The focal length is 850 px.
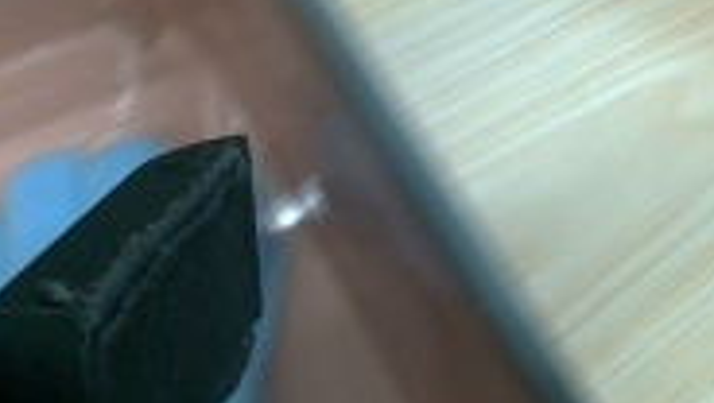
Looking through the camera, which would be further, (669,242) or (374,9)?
(374,9)

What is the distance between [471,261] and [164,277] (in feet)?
0.167

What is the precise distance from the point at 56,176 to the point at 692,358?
0.153 m

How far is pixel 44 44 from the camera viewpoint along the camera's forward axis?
21.5cm

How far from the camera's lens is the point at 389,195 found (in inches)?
5.36

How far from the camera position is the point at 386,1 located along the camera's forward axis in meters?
0.237

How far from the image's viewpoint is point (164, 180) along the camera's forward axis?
8.9cm

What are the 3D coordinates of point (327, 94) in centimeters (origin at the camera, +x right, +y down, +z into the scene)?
(-0.4, -1.8, 14.1)

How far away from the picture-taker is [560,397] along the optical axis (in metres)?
0.112

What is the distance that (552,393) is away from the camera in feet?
0.369

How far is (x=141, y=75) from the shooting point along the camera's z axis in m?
0.219

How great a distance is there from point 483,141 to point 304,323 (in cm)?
6.5

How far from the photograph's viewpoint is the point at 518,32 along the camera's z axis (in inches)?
9.16

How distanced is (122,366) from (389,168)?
63 millimetres

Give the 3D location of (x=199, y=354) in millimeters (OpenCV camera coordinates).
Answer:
(-15, 15, 86)

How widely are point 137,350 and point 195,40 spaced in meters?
0.149

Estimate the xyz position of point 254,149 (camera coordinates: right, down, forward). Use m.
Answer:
(-0.025, -0.013, 0.217)

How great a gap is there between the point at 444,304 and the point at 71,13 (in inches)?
4.90

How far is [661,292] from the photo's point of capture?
206 mm
